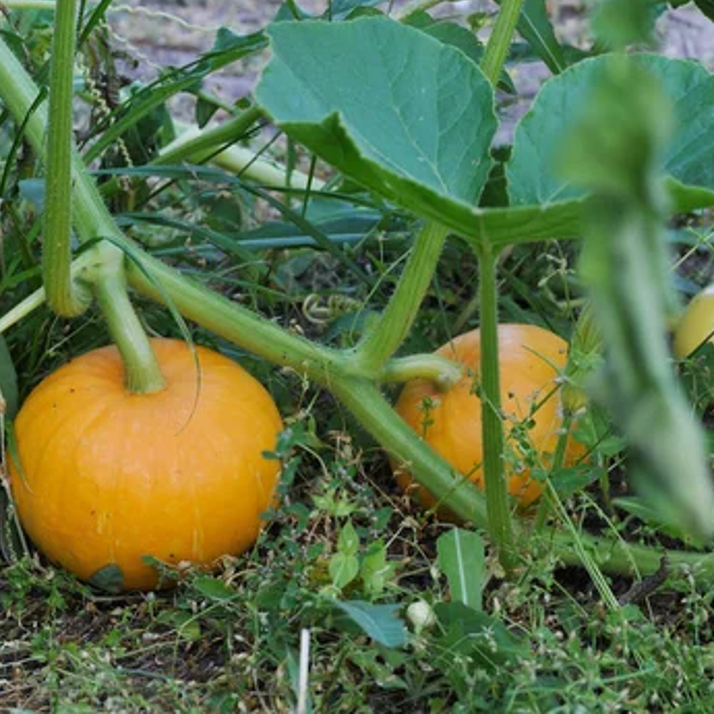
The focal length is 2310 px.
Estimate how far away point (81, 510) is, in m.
1.532
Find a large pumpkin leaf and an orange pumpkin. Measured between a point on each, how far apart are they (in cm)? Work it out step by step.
Large pumpkin leaf: pixel (454, 125), depth: about 141.1 cm
Orange pumpkin: pixel (143, 464), depth: about 152.6 cm
Difference across the image: about 29.5 cm
Depth difference = 152.6 - 141.1 = 11.5 cm
Total distance = sqrt(difference across the image^2 + depth difference^2) = sqrt(29.5^2 + 11.5^2) = 31.7 cm
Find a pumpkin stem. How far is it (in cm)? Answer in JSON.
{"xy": [125, 323], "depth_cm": 154.9}
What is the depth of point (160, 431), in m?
1.537
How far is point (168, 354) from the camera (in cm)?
160.3
